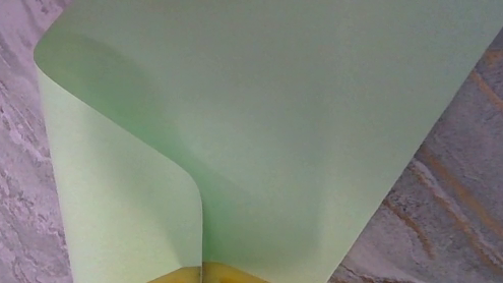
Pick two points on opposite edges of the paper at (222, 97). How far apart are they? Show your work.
Real span ≈ 11.0 cm
Opposite edges: (44, 105), (457, 88)
Apparent span = √((457 - 44)² + (105 - 88)²) = 413 px
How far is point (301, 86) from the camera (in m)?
0.09
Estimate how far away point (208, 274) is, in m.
0.08
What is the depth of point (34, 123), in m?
0.13
